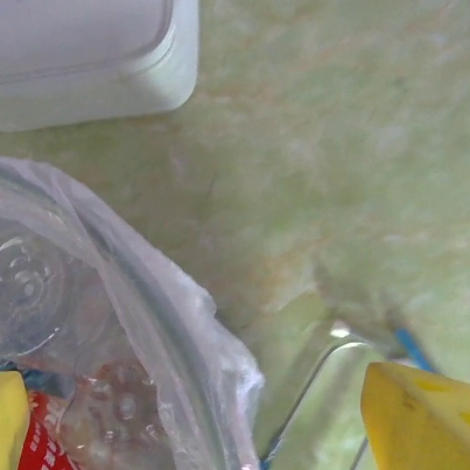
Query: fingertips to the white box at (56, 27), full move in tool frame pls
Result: Left by 116 mm, then up by 53 mm, then forward by 363 mm
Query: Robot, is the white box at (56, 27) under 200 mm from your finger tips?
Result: No
